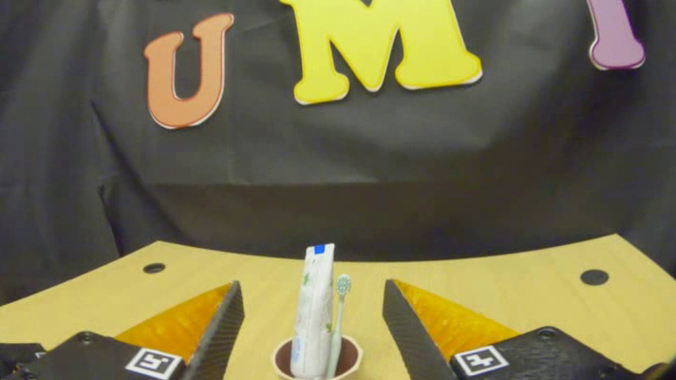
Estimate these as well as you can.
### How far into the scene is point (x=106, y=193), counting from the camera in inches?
Maybe 32.8 inches.

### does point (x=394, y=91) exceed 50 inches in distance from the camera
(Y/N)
N

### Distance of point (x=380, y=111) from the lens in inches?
That's 20.2 inches.

